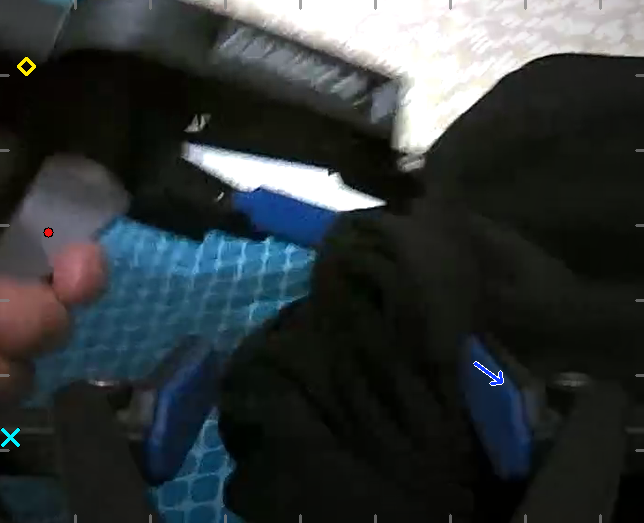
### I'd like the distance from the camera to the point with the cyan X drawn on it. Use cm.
~8.3 centimetres

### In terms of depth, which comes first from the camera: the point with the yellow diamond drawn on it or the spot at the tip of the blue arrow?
the spot at the tip of the blue arrow

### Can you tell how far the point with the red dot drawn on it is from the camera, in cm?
~16.2 centimetres

